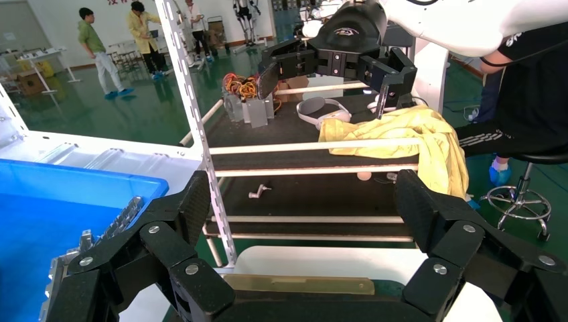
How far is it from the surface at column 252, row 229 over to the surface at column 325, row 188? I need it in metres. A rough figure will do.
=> 0.52
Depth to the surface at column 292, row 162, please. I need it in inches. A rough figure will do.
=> 49
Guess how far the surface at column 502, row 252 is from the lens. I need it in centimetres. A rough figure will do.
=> 10
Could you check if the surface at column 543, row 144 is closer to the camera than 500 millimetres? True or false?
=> False.
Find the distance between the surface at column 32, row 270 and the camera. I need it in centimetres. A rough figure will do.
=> 42
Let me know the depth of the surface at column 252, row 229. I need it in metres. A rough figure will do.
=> 1.50
